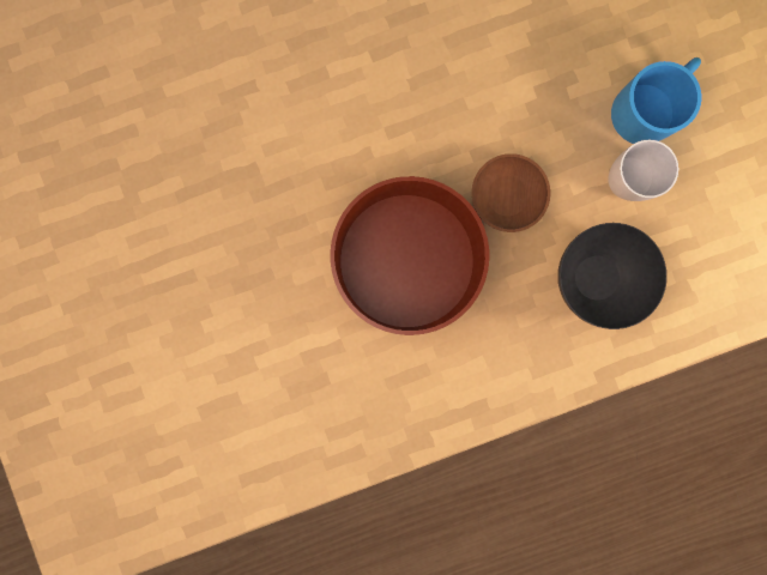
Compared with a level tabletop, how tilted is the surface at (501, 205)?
Approximately 0 deg
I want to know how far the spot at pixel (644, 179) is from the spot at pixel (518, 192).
Approximately 14.1cm
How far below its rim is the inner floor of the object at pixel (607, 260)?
Approximately 5.2cm
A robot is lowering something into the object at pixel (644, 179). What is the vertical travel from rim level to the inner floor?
Approximately 5.2cm
